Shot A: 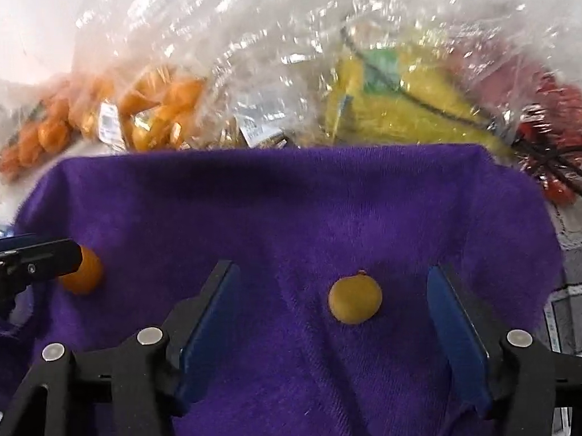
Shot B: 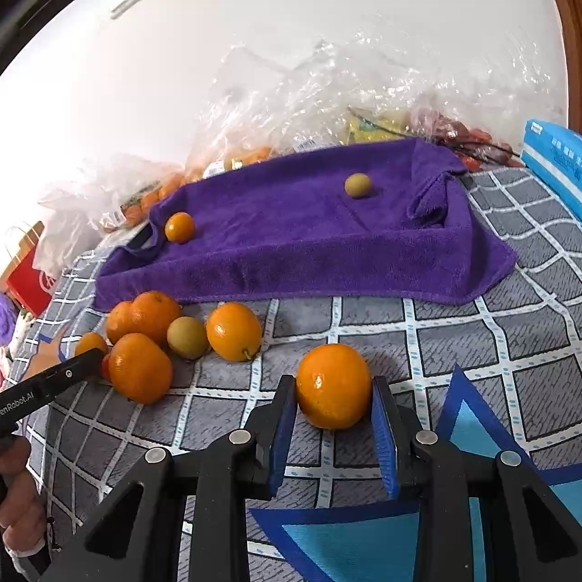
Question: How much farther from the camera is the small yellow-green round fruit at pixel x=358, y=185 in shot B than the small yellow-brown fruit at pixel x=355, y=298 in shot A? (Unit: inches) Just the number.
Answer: 3.3

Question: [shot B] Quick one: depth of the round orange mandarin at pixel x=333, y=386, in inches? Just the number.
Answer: 4.1

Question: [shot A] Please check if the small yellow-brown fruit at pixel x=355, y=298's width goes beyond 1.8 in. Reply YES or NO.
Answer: NO.

